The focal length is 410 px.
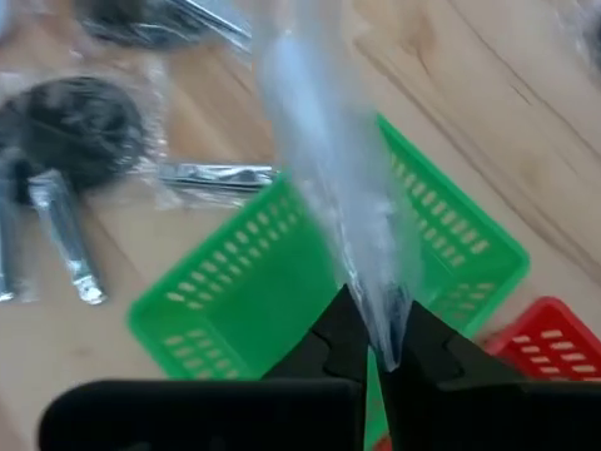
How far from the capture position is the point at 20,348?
235mm

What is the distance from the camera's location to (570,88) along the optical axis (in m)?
0.263

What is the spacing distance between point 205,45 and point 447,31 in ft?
0.546

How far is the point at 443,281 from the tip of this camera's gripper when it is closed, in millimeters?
137

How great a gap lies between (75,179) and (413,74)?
222 millimetres

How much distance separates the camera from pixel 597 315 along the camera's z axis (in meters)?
0.226

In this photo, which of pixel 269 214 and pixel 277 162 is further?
pixel 277 162

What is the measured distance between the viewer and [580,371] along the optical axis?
0.185 meters

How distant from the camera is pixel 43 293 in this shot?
0.242 meters

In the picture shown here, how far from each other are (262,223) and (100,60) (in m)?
0.170

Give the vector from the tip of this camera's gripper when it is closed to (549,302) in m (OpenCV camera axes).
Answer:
(0.091, 0.015, 0.064)

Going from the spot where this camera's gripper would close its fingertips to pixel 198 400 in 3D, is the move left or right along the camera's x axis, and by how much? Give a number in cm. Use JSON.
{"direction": "left", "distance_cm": 2.8}

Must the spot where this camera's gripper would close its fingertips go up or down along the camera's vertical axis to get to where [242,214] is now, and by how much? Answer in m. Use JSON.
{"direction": "up", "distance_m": 0.024}

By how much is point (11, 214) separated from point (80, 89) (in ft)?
0.283

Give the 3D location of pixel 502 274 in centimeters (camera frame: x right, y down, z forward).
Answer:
(9.4, 2.3, 18.1)

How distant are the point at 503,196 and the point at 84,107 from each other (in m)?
0.266

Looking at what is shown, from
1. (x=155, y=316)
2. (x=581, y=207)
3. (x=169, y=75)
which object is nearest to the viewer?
(x=155, y=316)

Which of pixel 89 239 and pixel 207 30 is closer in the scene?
pixel 89 239

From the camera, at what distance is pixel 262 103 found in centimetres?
26.6

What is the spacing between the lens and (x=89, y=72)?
27.6 centimetres

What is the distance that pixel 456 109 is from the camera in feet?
0.860

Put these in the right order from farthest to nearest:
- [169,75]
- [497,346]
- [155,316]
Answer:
[169,75] → [155,316] → [497,346]

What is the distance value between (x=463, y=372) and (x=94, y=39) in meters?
0.312

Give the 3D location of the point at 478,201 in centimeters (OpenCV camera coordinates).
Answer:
(11.2, -1.5, 24.6)

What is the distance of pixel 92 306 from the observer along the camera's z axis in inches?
9.42

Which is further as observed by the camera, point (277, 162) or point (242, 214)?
point (277, 162)

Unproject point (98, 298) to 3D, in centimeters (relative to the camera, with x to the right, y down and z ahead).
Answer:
(-11.3, 4.1, 23.8)
